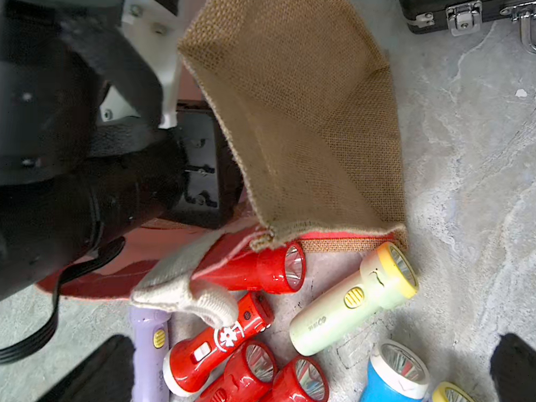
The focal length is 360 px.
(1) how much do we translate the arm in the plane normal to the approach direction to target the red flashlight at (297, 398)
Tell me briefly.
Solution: Roughly 0.007 m to the left and 0.232 m down.
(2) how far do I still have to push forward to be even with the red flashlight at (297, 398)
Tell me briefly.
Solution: About 0.128 m.
